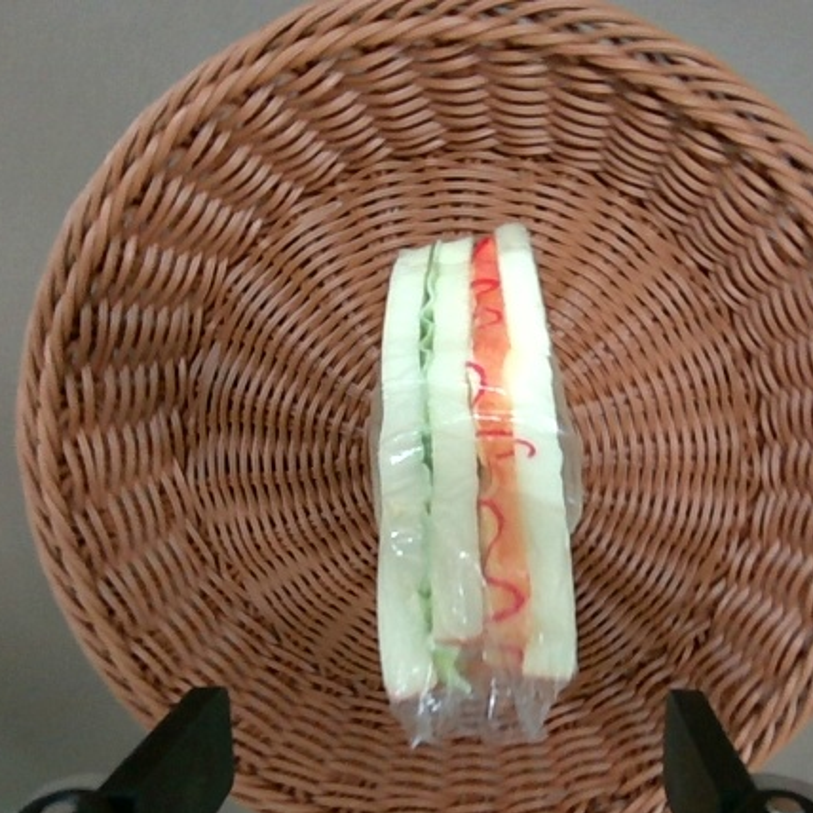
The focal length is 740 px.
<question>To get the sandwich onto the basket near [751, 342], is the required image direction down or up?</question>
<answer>up</answer>
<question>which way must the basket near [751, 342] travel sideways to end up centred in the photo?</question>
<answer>left</answer>
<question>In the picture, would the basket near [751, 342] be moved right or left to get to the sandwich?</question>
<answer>left</answer>
